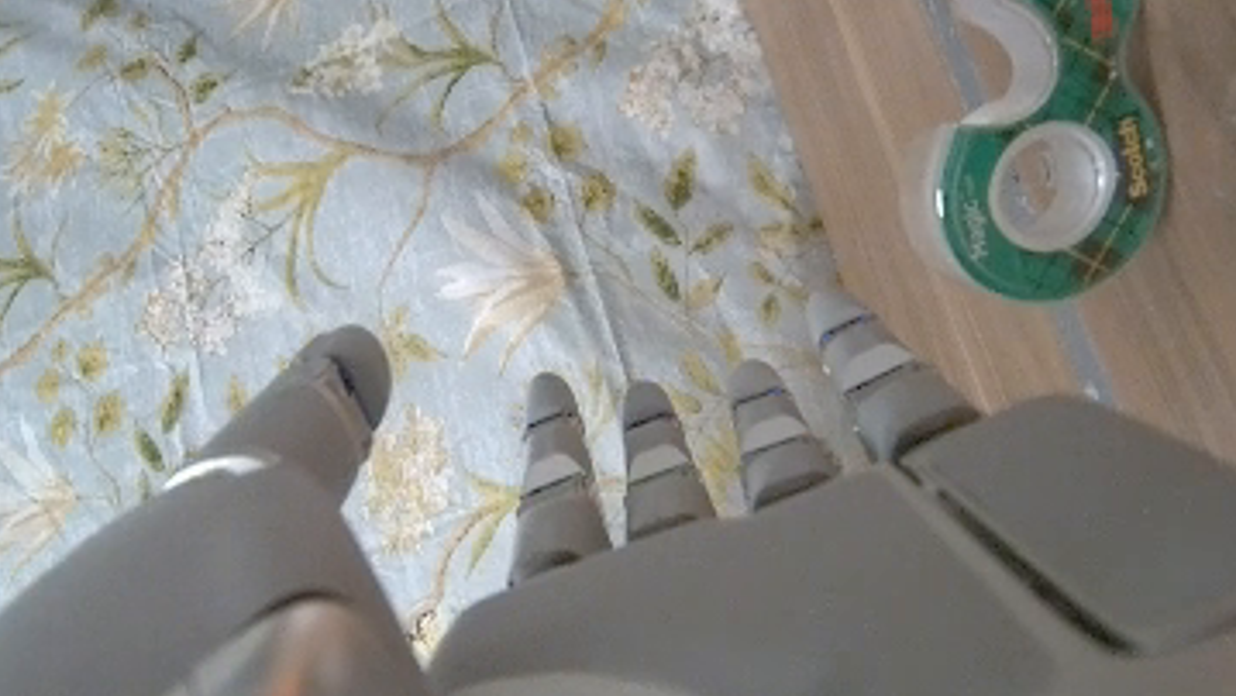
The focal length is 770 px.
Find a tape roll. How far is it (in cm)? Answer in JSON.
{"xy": [1038, 187], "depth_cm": 19.7}
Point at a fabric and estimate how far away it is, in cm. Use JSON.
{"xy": [304, 53], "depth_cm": 67.0}
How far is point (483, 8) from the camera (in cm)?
63.8
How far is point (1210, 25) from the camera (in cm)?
16.8
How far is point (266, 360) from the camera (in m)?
0.609
